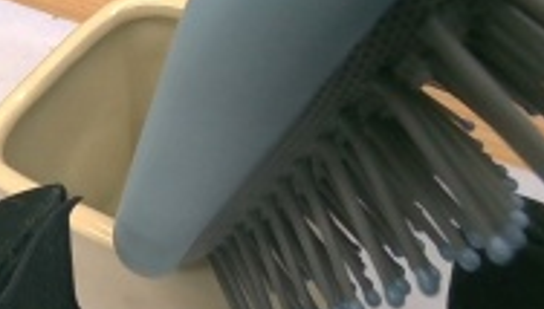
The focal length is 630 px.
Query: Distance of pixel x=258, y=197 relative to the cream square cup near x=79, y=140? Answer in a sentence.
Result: A string stretched from the cream square cup near x=79, y=140 to pixel x=258, y=197 would measure 13.3 cm.
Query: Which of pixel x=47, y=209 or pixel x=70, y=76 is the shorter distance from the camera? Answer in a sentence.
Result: Of pixel x=47, y=209 and pixel x=70, y=76, the camera is closer to pixel x=47, y=209.
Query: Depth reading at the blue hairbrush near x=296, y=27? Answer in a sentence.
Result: The blue hairbrush near x=296, y=27 has a depth from the camera of 5.7 cm.
